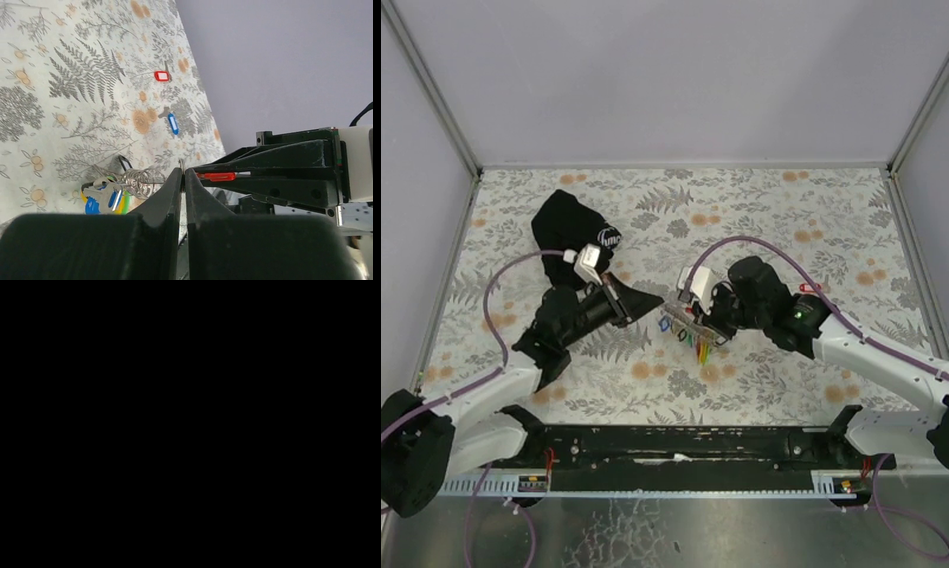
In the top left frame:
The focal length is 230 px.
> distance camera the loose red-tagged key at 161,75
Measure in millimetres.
around 505 millimetres
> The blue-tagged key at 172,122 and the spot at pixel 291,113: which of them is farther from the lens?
the spot at pixel 291,113
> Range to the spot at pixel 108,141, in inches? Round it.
around 13 inches
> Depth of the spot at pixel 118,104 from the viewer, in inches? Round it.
around 15 inches
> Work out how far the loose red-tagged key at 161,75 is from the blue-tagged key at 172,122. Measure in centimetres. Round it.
around 11 centimetres
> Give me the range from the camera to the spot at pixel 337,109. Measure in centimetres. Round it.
around 66 centimetres
